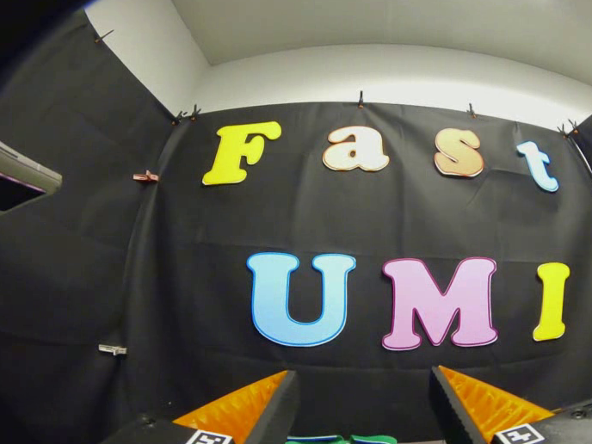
what depth is the surface at (551, 360) at
Answer in inches.
Answer:
19.9 inches
depth of the surface at (226, 289)
Answer in inches.
Answer:
31.6 inches
How far is the surface at (582, 135) from me, looking through this camera (inches)?
Answer:
29.6 inches
Depth-wise, the surface at (208, 288) or the surface at (321, 383): which comes first?
Answer:
The surface at (321, 383)
From where this photo was taken, how far away is the surface at (233, 65) (inches)?
Answer:
58.4 inches
Find the real distance, not the image one, between the surface at (208, 288) and the surface at (551, 360). Answer in inches.
Answer:
44.9 inches
Tell me the distance between the camera and the surface at (274, 92). Answer in inches.
Answer:
48.8 inches
